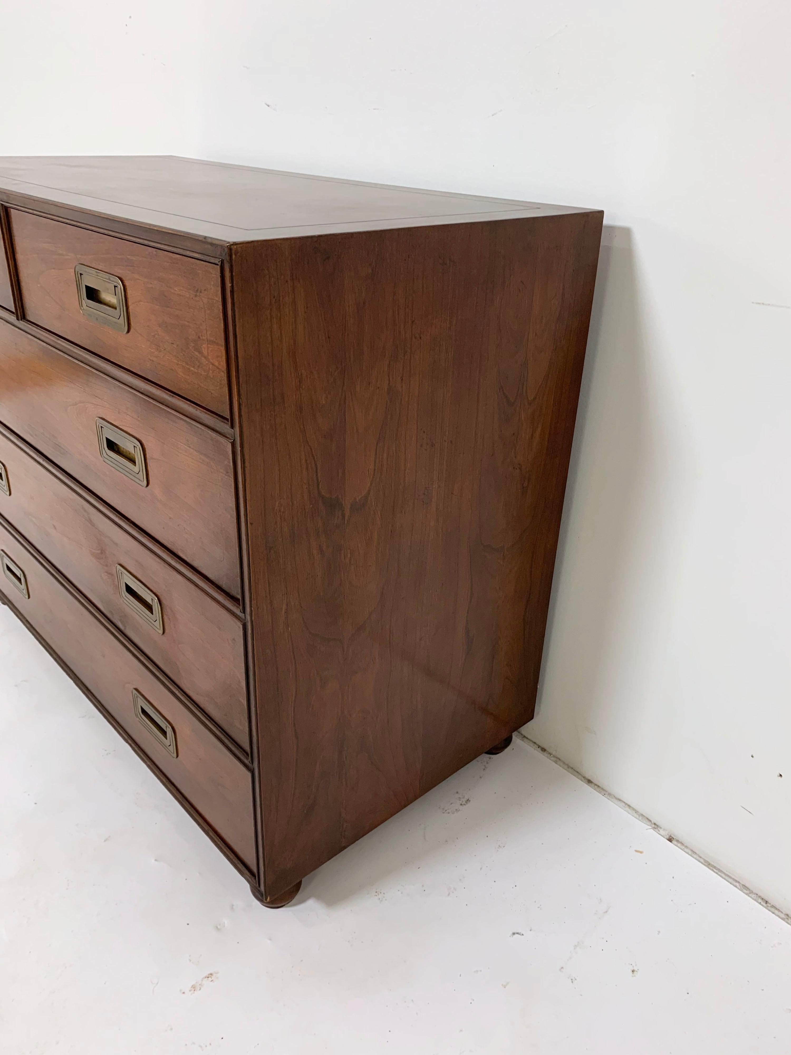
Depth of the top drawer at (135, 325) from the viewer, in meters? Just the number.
1.089
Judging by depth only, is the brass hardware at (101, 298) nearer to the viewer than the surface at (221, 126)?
Yes.
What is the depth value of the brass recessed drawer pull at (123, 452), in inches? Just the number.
48.4
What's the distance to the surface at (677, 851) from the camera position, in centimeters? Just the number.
139.9
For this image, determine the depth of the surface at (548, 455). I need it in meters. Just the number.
1.331
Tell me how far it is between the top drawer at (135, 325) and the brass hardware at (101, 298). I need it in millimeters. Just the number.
80
